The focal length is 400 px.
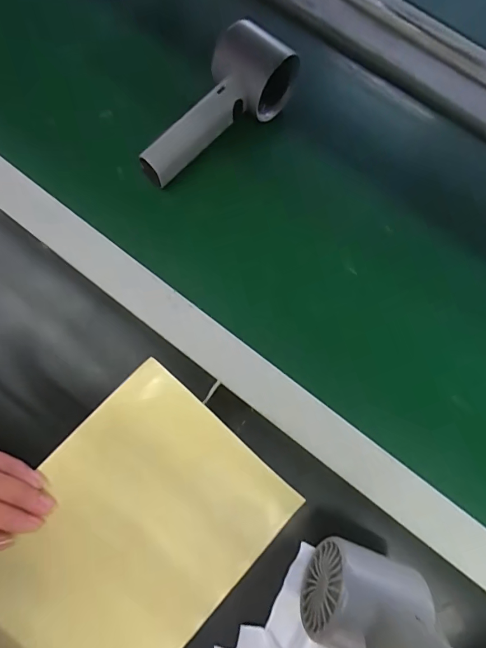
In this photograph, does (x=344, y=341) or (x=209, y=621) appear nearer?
(x=209, y=621)

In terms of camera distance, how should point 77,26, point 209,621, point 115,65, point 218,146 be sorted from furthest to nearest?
point 115,65 > point 77,26 > point 218,146 > point 209,621

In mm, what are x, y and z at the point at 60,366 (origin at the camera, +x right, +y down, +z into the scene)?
(-136, 32, 302)

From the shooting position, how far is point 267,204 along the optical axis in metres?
0.436

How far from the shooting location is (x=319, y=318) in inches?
24.37

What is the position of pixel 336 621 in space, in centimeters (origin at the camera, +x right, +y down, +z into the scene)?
(4.9, 15.8, 21.5)

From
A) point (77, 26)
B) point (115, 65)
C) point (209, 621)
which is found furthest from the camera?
point (115, 65)

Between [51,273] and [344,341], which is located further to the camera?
[344,341]

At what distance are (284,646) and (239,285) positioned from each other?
39.4cm

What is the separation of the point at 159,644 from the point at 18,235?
31.0 centimetres

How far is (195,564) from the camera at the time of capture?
0.903 feet

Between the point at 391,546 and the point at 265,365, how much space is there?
15.2cm

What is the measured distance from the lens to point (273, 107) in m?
0.367

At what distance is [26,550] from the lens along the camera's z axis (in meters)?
0.271

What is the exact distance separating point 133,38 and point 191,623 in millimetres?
605

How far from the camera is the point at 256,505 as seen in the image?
11.16 inches

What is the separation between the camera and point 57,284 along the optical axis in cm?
31.4

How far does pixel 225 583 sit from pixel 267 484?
68mm

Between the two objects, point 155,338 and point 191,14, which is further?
point 191,14

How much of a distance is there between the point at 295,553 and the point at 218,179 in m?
0.313

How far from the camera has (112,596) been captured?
26.8cm

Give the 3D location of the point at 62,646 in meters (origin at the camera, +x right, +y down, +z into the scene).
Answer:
(-0.114, 0.203, 0.255)

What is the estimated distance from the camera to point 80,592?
0.267 m
